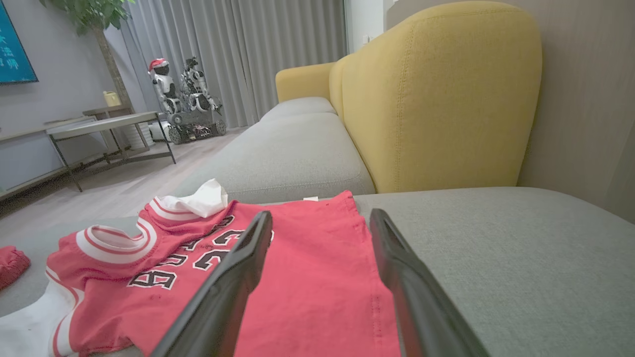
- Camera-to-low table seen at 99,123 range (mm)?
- The low table seen at 99,123 sits about 1751 millimetres away.
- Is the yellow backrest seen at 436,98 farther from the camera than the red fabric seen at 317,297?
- Yes
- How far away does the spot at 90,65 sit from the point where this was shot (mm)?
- Maybe 2595 millimetres.
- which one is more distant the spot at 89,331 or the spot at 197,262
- The spot at 197,262 is deeper.
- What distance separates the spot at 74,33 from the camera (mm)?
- 2420 millimetres from the camera.
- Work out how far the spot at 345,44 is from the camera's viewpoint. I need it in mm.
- 3249 millimetres.
